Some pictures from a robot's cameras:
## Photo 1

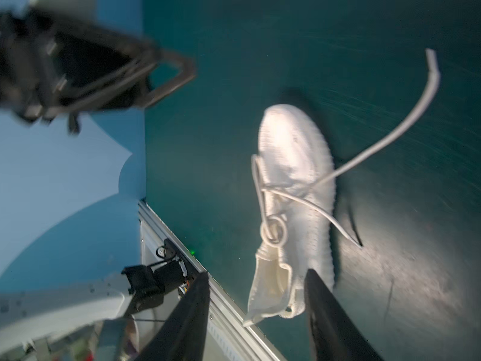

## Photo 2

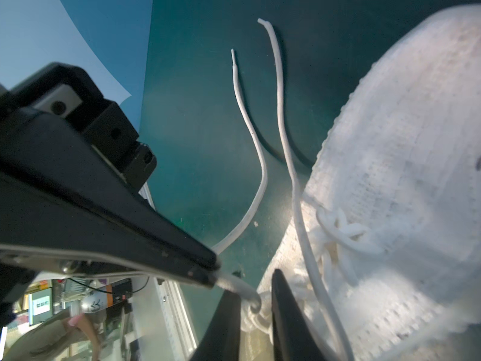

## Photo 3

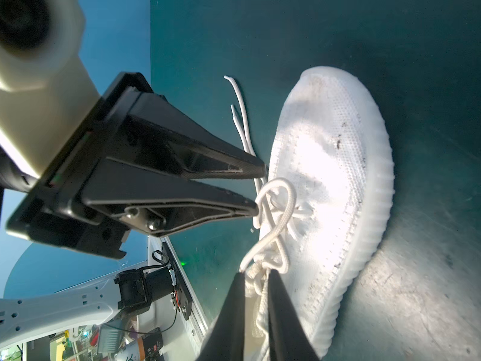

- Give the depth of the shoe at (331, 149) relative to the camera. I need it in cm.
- 12.6 centimetres.
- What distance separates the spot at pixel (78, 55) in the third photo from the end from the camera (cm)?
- 13.8 centimetres.
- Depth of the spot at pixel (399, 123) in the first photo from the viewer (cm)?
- 17.9 centimetres.
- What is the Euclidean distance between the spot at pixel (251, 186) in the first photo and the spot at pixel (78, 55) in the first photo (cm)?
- 25.0 centimetres.
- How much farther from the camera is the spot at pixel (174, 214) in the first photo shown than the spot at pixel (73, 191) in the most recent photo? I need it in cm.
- 45.7 centimetres.
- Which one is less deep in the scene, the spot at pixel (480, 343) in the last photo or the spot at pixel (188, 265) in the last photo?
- The spot at pixel (480, 343) in the last photo.
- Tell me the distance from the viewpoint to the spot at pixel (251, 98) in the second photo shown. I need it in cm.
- 20.1 centimetres.
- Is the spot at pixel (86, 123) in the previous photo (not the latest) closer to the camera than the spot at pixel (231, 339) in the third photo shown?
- No.
